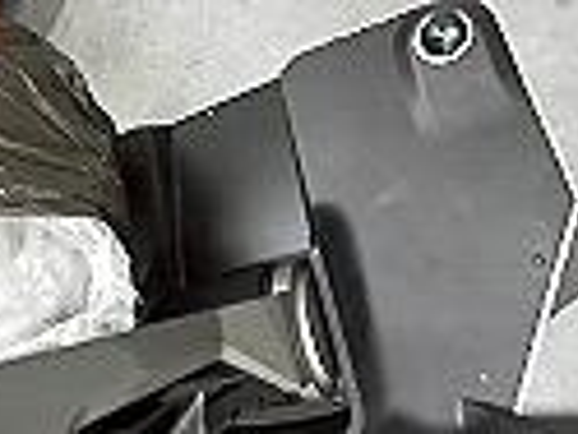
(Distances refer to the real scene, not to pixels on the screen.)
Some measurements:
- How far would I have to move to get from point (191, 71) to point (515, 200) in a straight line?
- Roughly 70.2 centimeters in a straight line.
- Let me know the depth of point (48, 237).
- 30.5 centimeters from the camera.
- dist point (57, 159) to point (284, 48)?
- I'd say 56.1 centimeters.
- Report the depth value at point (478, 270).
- Point (478, 270) sits about 36.6 centimeters away.
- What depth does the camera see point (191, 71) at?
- 86.6 centimeters, roughly.
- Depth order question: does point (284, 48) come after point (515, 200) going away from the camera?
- Yes.
